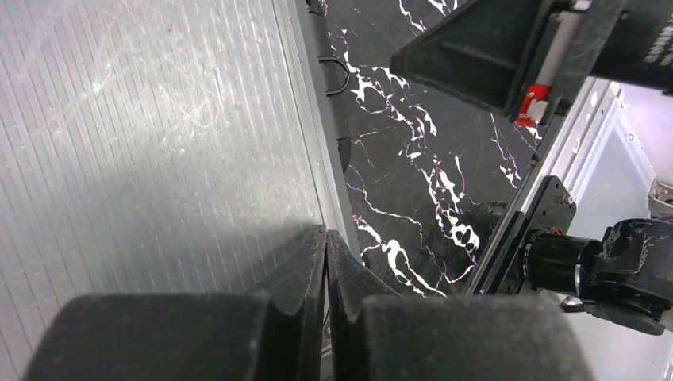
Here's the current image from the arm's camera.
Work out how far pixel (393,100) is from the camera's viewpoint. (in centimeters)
29.5

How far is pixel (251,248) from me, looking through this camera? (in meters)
0.136

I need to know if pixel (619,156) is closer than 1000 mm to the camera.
Yes

